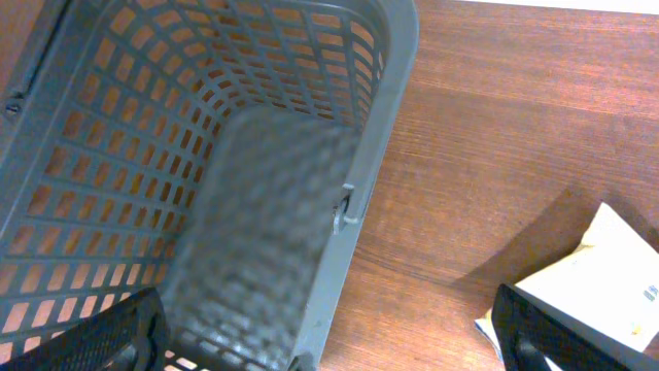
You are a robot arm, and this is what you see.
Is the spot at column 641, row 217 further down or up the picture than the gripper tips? The spot at column 641, row 217 is further up in the picture.
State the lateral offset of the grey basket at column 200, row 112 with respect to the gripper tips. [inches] Approximately 7.0 inches left.
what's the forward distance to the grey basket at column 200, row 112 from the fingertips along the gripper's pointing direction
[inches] 15.0 inches forward.
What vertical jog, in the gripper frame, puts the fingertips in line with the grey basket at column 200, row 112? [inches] Move the gripper 1.5 inches down.
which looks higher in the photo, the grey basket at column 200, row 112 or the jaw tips The grey basket at column 200, row 112 is higher in the photo.
